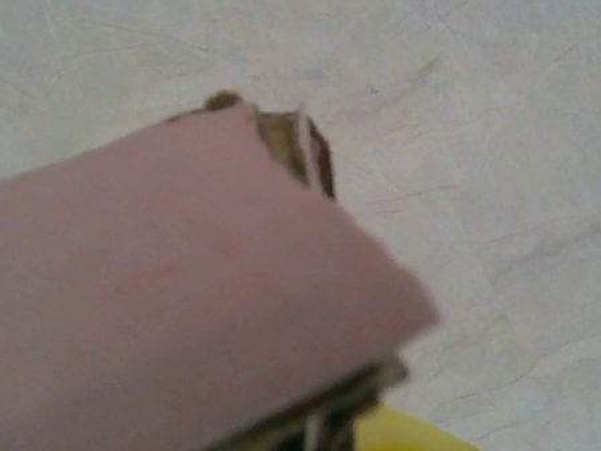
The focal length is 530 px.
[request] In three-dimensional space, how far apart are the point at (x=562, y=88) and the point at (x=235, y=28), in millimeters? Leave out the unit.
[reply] 202
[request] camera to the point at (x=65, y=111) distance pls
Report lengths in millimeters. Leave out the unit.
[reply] 224
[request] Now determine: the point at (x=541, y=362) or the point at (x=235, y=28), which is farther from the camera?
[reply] point at (x=541, y=362)
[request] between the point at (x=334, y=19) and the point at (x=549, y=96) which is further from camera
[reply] point at (x=549, y=96)
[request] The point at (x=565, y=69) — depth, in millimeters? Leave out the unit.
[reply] 319
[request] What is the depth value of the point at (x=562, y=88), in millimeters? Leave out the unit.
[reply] 318
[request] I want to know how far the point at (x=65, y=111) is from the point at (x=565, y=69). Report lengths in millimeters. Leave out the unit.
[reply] 282
